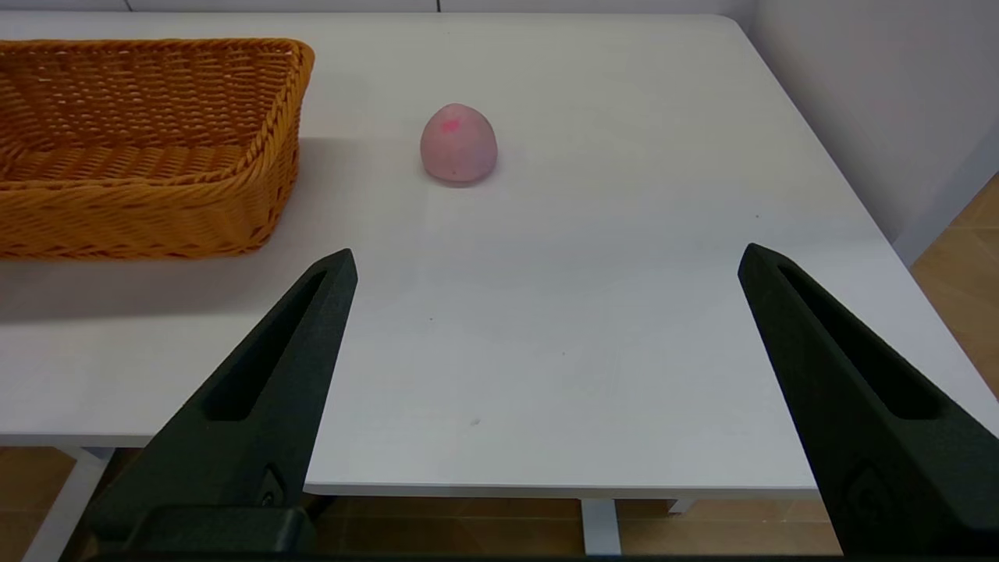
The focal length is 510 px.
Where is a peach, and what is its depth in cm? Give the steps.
Location: (460, 144)
Endpoints: (458, 103), (458, 186)
Size in pixels = 186 - 103 = 83 px
Actual size ≈ 6.4 cm
Distance = focal length · actual size / size in pixels = 510 · 6.4 / 83 = 39.3 cm
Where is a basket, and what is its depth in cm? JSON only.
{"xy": [157, 211], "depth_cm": 30.7}
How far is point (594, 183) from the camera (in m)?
0.40
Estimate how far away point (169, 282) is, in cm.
34.5
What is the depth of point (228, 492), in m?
0.07
